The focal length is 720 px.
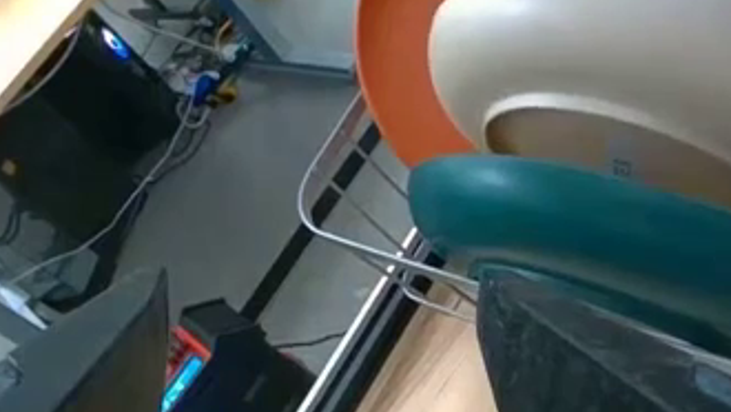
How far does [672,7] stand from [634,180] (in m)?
0.053

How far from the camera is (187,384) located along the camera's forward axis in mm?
1192

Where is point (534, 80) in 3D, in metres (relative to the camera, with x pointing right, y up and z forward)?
(0.055, 0.042, 0.247)

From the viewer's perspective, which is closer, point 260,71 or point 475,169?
point 475,169

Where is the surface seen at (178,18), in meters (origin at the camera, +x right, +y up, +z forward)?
(-0.794, 0.792, 2.931)

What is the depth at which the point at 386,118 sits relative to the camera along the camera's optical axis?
38.8 cm

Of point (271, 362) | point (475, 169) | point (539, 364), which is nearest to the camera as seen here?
point (539, 364)

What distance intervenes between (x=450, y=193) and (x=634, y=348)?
7.36 inches

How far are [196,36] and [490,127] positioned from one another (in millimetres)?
2711

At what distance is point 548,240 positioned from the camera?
24.7 centimetres

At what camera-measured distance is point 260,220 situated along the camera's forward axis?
2.031 m

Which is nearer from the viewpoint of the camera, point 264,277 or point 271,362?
point 271,362

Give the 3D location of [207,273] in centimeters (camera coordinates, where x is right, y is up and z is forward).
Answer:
(-45.3, -19.1, 200.5)

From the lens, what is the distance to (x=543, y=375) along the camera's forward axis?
0.091 m

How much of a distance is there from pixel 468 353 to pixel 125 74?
2197mm

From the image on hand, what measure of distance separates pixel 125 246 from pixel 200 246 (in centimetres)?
36.5

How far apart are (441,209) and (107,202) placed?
2.159 m

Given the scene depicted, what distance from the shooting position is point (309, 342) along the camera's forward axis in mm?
1666

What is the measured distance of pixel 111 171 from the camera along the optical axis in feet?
7.533

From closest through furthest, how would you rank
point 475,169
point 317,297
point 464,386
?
1. point 475,169
2. point 464,386
3. point 317,297

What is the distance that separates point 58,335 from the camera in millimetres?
77

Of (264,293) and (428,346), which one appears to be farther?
(264,293)

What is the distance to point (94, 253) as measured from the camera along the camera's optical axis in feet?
7.220
